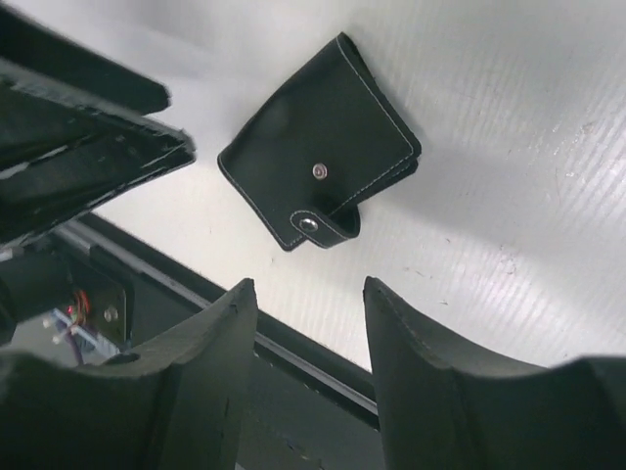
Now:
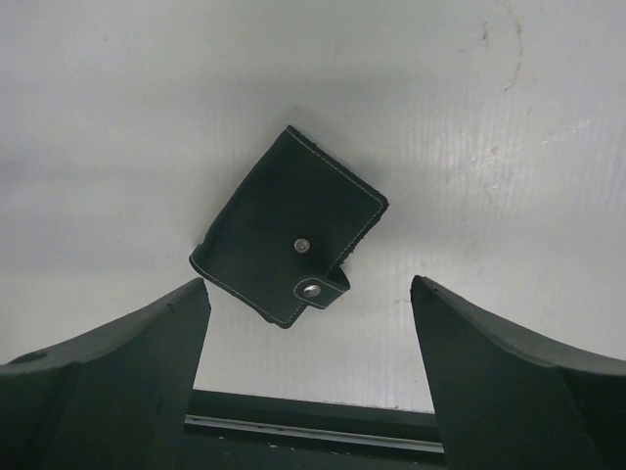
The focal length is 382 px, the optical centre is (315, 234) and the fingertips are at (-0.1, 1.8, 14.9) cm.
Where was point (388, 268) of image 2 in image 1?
[405, 230]
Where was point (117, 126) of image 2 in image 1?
out of view
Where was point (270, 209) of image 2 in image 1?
[298, 122]
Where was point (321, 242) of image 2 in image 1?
[338, 175]
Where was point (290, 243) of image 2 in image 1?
[309, 165]
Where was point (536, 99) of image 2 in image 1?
out of view
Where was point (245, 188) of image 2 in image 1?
[284, 91]
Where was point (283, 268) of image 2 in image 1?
[294, 190]
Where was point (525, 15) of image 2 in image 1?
out of view
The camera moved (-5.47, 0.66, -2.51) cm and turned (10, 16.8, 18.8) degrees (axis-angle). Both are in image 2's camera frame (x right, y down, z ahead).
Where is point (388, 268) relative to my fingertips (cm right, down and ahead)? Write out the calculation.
In image 1: (405, 230)
Lens distortion: small
Without the rotation = (405, 230) rotated by (-10, -16.8, -18.8) degrees = (298, 285)
Shift in x = 298 − 388 = -90 px
Pixels from centre = 298 − 315 = -17 px
Depth = (focal length × move right − pixels from centre × move ahead) ÷ shift = (382 × (-5.47) − (-17) × (-2.51)) ÷ (-90) = (-2089.54 − 42.67) ÷ (-90) = -2132.21 ÷ (-90) = 23.7 cm
Right of the camera = (x − centre x) × depth ÷ focal length = (388 − 315) × 23.7 ÷ 382 = 4.5 cm
Down from the camera = (y − centre y) × depth ÷ focal length = (268 − 234) × 23.7 ÷ 382 = 2.1 cm
Offset = (right, down, depth) − fingertips = (4.5, 2.1, 23.7) − (-0.1, 1.8, 14.9) = (4.6, 0.3, 8.8) cm
Would closing now pinch that exact spot? no
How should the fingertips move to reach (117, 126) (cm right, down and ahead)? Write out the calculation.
In image 1: out of view, so can't triangulate
Depth ≈ 24.3 cm
Right of the camera = (x − centre x) × depth ÷ focal length = (117 − 315) × 24.3 ÷ 382 = -12.6 cm
Down from the camera = (y − centre y) × depth ÷ focal length = (126 − 234) × 24.3 ÷ 382 = -6.9 cm
Offset = (right, down, depth) − fingertips = (-12.6, -6.9, 24.3) − (-0.1, 1.8, 14.9) = (-12.5, -8.7, 9.4) cm
Would closing now pinch that exact spot? no
